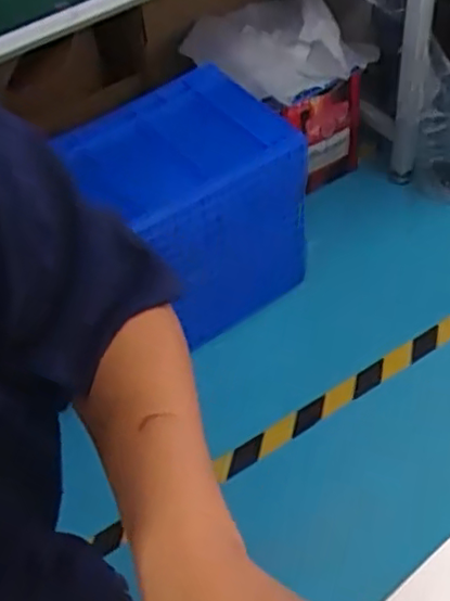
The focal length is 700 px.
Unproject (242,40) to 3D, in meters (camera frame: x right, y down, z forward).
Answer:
(0.037, -0.551, 1.495)

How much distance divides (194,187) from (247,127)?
147 mm

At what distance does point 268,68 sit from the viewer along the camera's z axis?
1458 mm

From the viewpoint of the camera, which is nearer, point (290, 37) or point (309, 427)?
point (309, 427)

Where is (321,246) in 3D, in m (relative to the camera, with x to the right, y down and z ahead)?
(0.208, -0.115, 1.506)

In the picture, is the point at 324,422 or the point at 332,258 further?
the point at 332,258

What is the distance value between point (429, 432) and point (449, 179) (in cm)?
59.2

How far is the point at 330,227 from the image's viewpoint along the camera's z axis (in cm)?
153.5

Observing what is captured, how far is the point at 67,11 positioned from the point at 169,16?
79.7cm

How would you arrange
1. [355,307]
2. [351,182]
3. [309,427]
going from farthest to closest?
1. [351,182]
2. [355,307]
3. [309,427]

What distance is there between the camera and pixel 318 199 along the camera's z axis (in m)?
1.566

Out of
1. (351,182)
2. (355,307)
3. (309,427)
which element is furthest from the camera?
(351,182)

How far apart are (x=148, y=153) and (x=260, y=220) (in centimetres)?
23.9

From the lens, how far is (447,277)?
1481mm

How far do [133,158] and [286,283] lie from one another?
0.418 metres

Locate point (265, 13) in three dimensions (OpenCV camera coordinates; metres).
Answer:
(0.087, -0.621, 1.528)

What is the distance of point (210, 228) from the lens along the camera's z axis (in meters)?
1.210

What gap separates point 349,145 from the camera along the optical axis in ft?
5.281

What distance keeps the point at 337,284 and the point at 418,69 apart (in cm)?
47.1

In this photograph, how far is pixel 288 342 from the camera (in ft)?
4.502

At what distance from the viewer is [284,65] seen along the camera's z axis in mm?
1453

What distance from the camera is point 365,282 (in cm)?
146.5

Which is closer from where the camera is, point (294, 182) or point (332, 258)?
point (294, 182)
